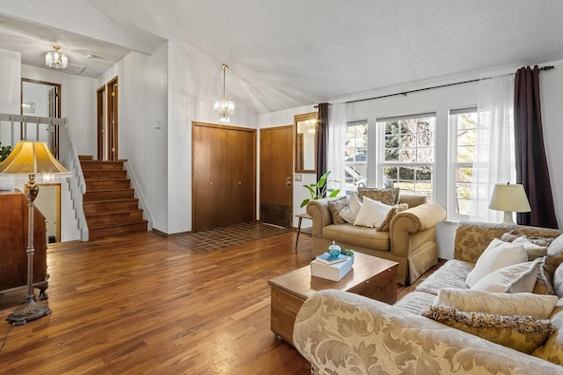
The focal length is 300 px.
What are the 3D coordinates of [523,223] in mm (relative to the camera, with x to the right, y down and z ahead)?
(2486, 370, 3043)

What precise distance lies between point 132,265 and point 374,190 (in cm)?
316

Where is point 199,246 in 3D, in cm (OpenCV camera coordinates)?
(-120, 86, 444)

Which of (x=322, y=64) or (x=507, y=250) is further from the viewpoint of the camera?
(x=322, y=64)

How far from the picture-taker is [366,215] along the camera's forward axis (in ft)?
11.7

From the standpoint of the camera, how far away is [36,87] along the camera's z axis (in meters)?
7.54

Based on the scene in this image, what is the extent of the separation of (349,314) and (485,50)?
330 cm

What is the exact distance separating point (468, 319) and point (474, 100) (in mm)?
3364

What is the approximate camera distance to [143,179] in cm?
571

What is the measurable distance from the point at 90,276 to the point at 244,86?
12.7ft

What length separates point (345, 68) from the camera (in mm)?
3977

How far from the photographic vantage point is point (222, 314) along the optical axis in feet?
7.91

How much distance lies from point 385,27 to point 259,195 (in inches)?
161

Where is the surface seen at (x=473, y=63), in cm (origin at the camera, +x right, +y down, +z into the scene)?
(212, -137, 327)

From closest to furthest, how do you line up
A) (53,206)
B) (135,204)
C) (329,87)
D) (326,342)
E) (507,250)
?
1. (326,342)
2. (507,250)
3. (329,87)
4. (135,204)
5. (53,206)

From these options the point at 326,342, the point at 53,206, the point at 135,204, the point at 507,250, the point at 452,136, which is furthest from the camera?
the point at 53,206

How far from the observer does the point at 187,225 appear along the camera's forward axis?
5301 mm

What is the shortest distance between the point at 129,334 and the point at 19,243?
4.37 ft

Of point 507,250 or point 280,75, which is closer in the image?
point 507,250

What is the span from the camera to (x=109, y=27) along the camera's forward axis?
500 centimetres

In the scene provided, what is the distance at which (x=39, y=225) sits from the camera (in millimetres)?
2628

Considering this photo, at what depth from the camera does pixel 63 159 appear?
5699mm

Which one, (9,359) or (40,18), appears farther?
(40,18)
